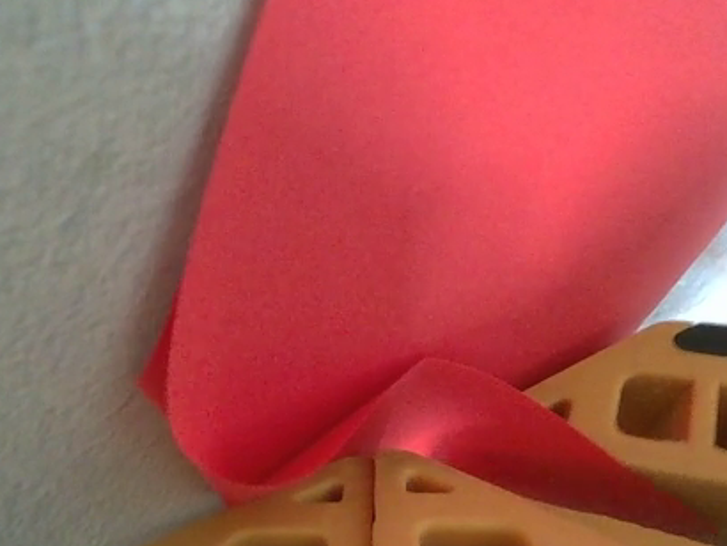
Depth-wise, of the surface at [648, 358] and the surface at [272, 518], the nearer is the surface at [272, 518].
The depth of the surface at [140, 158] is 44 mm.
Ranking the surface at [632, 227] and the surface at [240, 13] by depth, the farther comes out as the surface at [632, 227].
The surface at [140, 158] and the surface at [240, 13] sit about 11 mm from each other.
